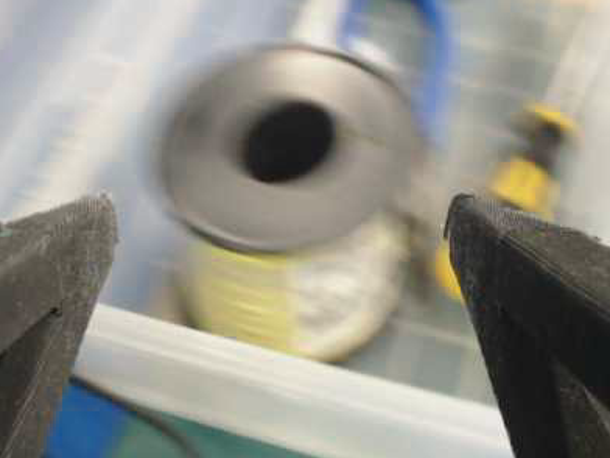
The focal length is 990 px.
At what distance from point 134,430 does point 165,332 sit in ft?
0.253

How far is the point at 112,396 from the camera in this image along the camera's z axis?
0.347 meters

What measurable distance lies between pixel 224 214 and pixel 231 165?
0.018m

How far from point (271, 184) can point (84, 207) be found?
0.474 feet

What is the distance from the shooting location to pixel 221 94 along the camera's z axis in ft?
1.023

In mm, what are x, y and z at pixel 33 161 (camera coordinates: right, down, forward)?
(-109, -27, 392)

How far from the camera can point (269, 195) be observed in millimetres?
290

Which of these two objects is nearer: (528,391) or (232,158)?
(528,391)

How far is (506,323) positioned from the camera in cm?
14.3

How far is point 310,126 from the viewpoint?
1.033 ft

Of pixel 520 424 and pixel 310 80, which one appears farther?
pixel 310 80

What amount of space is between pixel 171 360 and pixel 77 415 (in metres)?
0.080

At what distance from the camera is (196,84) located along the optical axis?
0.314 m

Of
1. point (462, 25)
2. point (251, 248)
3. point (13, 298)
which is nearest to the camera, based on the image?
point (13, 298)

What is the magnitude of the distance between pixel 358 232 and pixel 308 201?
1.7 centimetres

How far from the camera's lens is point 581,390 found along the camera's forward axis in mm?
134

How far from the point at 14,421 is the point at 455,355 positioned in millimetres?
248

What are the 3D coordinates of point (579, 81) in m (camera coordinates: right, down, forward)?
(0.116, -0.062, 0.419)

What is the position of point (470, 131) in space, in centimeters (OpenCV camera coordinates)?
(7.0, -4.1, 42.0)

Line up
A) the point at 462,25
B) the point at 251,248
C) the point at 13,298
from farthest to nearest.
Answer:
the point at 462,25
the point at 251,248
the point at 13,298

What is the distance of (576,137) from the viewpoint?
1.293 ft

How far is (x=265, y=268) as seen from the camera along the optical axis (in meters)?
0.294
